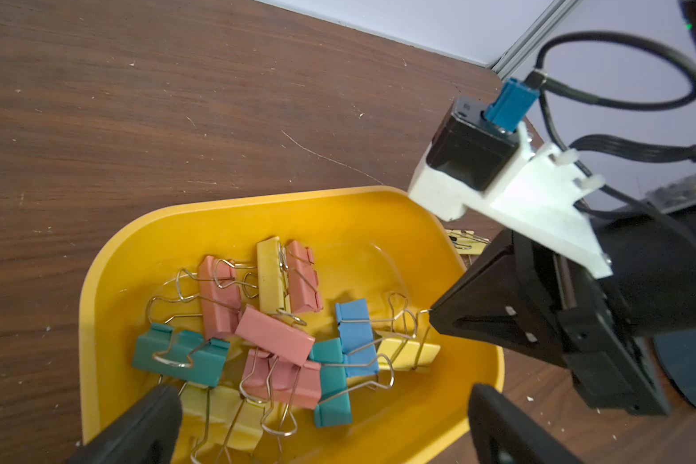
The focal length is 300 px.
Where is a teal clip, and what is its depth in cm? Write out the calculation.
Position in the image: (187, 357)
Edge pixels: (136, 342), (223, 365)
Apparent size = sqrt((223 - 136)^2 + (365 - 342)^2) = 90 px
True size ≈ 5.2 cm
Depth = focal length * true size / apparent size = 300 * 5.2 / 90 = 17.3 cm
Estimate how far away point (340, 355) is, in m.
0.218
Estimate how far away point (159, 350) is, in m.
0.178
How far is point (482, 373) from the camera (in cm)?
21.4
